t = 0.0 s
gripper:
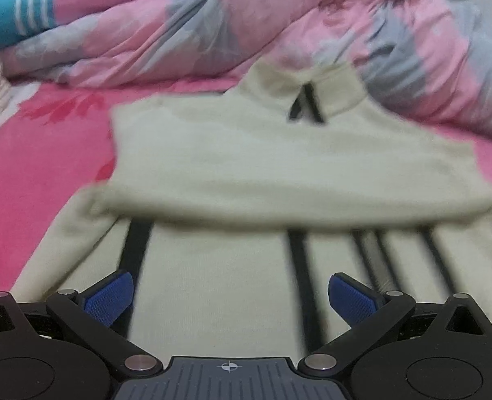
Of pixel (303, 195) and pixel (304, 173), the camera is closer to pixel (303, 195).
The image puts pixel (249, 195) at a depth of 8.2 inches.
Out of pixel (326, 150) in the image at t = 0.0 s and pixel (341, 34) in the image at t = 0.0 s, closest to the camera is pixel (326, 150) in the image at t = 0.0 s.
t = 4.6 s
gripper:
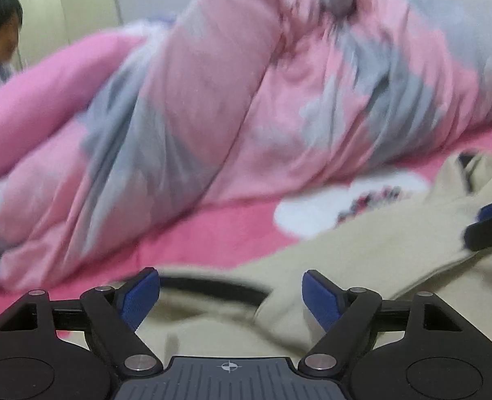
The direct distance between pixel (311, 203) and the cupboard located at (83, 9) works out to 79.1 inches.
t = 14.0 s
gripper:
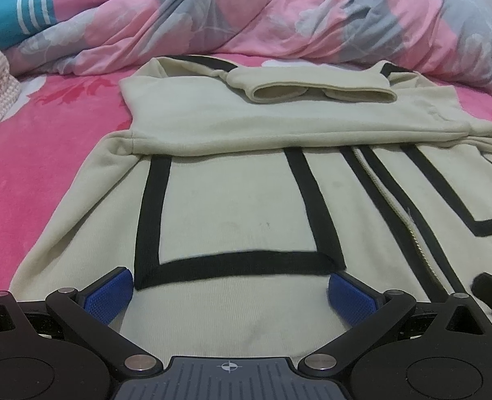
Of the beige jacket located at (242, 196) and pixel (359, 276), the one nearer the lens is pixel (359, 276).
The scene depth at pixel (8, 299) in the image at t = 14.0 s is 2.8 inches.
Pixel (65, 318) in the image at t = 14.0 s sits 2.8 inches from the camera.
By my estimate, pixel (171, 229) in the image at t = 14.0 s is 6.7 inches from the camera.
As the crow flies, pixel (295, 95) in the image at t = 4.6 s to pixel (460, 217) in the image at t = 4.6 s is 10.1 inches.
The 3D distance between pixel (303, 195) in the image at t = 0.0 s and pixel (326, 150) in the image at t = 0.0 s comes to 4.4 inches.
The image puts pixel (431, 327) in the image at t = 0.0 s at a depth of 2.7 inches.
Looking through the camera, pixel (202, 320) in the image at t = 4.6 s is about 7.2 inches away.
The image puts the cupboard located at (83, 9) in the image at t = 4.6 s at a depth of 57.9 inches.
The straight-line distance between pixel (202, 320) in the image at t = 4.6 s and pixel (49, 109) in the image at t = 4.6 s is 13.4 inches.
